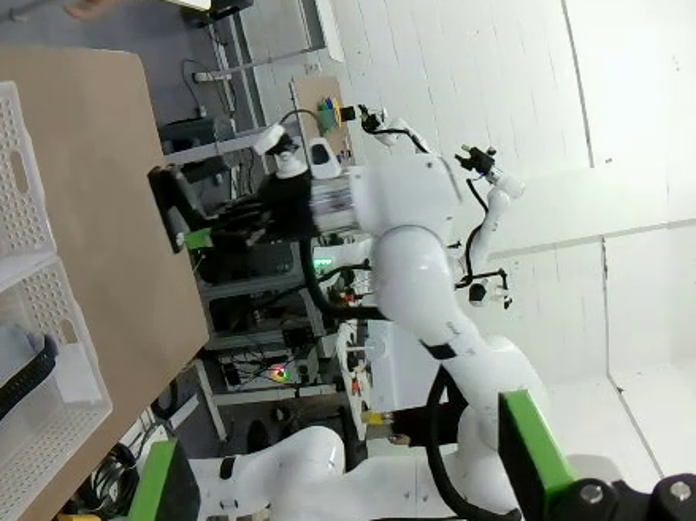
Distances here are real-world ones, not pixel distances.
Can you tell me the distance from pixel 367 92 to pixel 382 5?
56.8 centimetres

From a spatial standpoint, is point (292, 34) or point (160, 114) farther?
point (292, 34)

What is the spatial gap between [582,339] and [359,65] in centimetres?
236.2

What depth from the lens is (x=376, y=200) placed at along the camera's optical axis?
68.2 centimetres

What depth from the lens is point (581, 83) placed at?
3.252 metres

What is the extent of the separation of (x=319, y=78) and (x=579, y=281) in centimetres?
222.1

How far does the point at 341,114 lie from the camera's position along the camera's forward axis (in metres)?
2.693

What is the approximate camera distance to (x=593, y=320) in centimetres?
367.5

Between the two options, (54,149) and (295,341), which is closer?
(54,149)

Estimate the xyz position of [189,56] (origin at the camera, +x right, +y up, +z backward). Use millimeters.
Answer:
(-902, 1183, -3085)

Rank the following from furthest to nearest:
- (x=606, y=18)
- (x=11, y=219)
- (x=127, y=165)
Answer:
1. (x=606, y=18)
2. (x=127, y=165)
3. (x=11, y=219)

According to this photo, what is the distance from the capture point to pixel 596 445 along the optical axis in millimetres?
3159

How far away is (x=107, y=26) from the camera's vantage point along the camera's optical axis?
2.296 meters

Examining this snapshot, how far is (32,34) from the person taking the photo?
5.854 ft

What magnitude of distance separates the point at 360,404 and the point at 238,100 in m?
2.200

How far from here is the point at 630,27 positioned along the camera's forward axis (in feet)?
10.102

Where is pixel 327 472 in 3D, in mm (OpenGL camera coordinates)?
(-32, -356, -919)

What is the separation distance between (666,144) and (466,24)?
1480mm

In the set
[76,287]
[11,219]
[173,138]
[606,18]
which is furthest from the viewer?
[606,18]

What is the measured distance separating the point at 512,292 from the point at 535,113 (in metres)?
1.177

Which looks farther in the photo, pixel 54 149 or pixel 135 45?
pixel 135 45

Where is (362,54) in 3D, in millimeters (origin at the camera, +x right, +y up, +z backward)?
(99, 1293, -3456)

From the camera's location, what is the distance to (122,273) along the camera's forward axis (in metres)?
0.857
